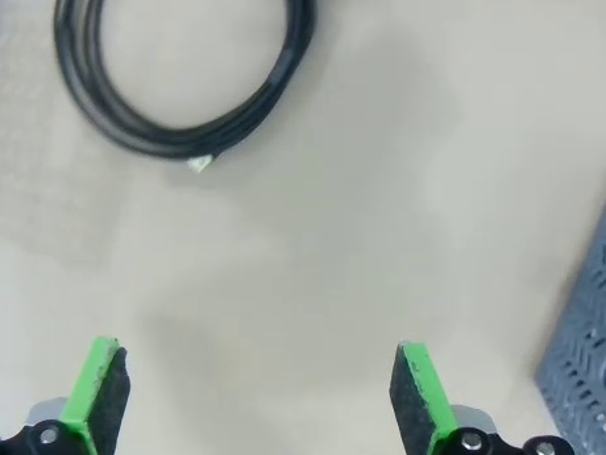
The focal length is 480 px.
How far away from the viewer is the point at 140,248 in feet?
1.058

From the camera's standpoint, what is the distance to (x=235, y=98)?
0.292m

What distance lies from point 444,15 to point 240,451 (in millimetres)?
361

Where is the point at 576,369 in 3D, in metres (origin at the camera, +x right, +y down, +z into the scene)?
(0.185, 0.099, 0.282)

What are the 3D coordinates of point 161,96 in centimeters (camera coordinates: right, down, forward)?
(-9.2, -8.3, 29.4)

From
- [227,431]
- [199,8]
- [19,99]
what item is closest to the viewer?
[199,8]

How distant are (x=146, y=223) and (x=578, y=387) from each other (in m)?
0.313

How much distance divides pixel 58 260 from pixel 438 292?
0.911 feet

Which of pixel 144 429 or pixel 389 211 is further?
pixel 144 429

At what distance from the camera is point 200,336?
33.9 centimetres

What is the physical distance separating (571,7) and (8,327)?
19.45 inches

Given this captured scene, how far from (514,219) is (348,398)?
0.180 metres

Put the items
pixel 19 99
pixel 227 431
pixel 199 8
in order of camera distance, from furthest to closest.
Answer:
pixel 227 431
pixel 19 99
pixel 199 8

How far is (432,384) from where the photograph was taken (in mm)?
110

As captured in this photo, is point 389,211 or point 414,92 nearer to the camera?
point 414,92

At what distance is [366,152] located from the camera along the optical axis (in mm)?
297

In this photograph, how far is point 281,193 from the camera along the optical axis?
307mm

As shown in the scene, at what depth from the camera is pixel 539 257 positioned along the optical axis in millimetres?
310

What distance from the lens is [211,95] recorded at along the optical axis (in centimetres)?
29.2

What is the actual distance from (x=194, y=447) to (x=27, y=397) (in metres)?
0.163

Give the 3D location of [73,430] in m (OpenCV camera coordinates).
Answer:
(-0.051, 0.044, 0.091)

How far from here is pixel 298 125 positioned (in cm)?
29.4

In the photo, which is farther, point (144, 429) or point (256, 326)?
point (144, 429)
